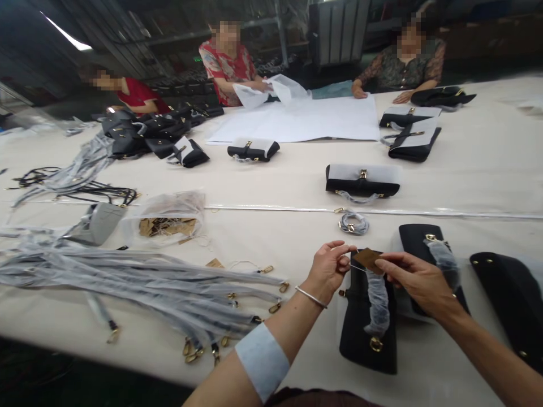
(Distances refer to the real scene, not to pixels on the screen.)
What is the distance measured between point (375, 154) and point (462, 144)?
329 mm

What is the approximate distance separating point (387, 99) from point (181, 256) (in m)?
1.67

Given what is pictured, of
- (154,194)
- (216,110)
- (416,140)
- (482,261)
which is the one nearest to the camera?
(482,261)

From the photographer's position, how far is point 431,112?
73.7 cm

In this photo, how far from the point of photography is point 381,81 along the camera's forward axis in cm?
115.5

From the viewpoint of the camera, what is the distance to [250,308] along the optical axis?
47.4 cm

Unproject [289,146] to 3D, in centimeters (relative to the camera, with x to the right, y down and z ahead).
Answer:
(10.1, -40.7, 90.2)

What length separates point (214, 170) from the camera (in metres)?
0.92

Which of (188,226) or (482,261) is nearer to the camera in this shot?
(482,261)

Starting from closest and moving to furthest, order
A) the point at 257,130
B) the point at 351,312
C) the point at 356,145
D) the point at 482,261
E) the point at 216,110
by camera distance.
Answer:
1. the point at 351,312
2. the point at 482,261
3. the point at 356,145
4. the point at 257,130
5. the point at 216,110

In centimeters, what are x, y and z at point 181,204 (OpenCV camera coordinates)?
(-35.4, 0.1, 72.3)

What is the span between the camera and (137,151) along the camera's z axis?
1150mm

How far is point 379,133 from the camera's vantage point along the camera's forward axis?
82.5cm

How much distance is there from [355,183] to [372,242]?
0.26 meters

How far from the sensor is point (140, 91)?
1562mm

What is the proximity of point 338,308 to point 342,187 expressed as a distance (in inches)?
18.17

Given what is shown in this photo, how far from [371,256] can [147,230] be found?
2.607ft

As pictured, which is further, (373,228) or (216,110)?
(216,110)

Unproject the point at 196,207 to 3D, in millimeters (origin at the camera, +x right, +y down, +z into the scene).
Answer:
(-299, 18, 730)

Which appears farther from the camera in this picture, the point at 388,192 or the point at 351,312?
the point at 388,192

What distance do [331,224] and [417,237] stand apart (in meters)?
0.24

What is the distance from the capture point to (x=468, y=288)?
15.76 inches

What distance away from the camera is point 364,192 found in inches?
23.16
